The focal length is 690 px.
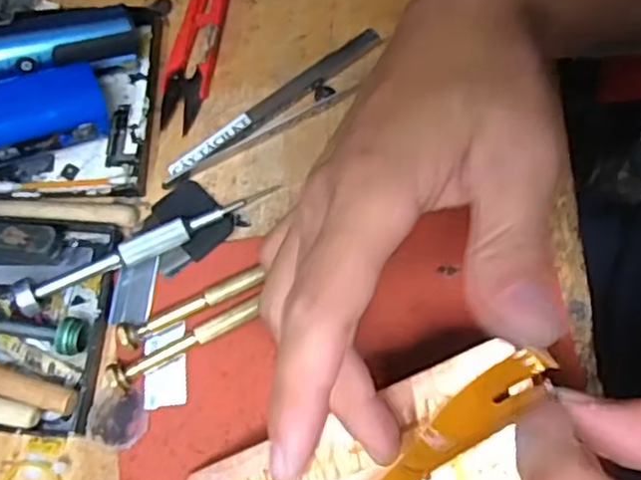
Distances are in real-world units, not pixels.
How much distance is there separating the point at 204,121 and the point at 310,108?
0.055 m

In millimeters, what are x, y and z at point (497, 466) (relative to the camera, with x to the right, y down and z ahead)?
(62, 79, 244)

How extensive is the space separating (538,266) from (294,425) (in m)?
0.079

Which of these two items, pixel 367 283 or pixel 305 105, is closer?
pixel 367 283

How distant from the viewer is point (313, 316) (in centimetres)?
18.8

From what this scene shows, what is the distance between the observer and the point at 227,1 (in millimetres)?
370

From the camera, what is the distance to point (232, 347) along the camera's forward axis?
12.29 inches

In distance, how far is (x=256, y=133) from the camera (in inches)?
13.65

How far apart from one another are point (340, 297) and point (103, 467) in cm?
17.7

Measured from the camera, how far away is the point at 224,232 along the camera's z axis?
1.082 feet

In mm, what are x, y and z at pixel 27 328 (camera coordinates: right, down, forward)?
(-135, 40, 317)

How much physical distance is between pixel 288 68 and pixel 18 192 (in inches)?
5.92

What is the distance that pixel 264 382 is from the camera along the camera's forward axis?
30.9 centimetres

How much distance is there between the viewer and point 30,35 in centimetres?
33.1

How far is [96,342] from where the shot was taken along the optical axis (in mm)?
317

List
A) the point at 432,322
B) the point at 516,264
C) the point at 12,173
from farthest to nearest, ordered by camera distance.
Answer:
the point at 12,173 → the point at 432,322 → the point at 516,264

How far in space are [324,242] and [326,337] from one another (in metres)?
0.028

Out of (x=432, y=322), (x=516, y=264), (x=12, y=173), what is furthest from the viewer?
(x=12, y=173)

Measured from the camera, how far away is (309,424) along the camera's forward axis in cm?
18.5

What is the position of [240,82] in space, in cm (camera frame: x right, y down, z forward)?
(-4.2, -8.3, 35.6)

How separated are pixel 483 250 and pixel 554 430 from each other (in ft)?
0.172

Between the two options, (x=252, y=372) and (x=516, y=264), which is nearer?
(x=516, y=264)
